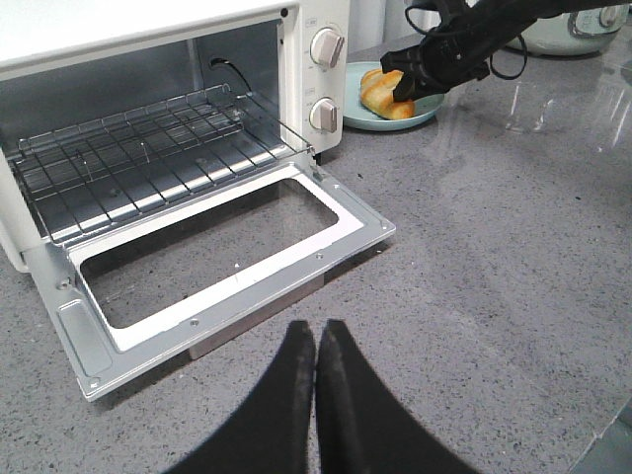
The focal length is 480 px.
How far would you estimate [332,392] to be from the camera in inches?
3.52

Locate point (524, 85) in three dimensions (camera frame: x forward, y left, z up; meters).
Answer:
(0.774, -0.330, 0.206)

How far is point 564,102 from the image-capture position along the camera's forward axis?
72.8 cm

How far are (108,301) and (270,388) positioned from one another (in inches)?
15.37

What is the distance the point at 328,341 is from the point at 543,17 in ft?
1.674

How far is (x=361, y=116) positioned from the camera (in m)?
0.690

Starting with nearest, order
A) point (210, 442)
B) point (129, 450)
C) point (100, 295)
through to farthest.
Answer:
point (210, 442) → point (129, 450) → point (100, 295)

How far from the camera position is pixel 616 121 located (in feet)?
2.239

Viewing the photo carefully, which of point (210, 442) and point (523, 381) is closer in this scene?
point (210, 442)

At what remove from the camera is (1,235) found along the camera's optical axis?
38.8 cm

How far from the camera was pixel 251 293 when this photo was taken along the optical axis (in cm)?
39.0

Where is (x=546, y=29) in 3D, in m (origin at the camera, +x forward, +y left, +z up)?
(0.829, -0.390, 0.316)

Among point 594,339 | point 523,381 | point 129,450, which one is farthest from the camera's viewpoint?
point 594,339

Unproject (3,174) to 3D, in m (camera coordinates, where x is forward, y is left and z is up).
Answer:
(0.368, 0.236, 0.031)

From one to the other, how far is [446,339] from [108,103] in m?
0.444

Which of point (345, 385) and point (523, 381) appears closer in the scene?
point (345, 385)

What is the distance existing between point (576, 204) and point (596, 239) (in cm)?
5.8

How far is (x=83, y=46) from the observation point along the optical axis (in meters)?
0.346

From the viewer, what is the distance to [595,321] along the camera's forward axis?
1.351 feet

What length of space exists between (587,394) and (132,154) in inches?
19.11

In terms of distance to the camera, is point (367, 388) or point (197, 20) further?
point (197, 20)

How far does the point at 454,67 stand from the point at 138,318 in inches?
17.72

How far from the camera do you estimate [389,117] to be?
2.226 feet
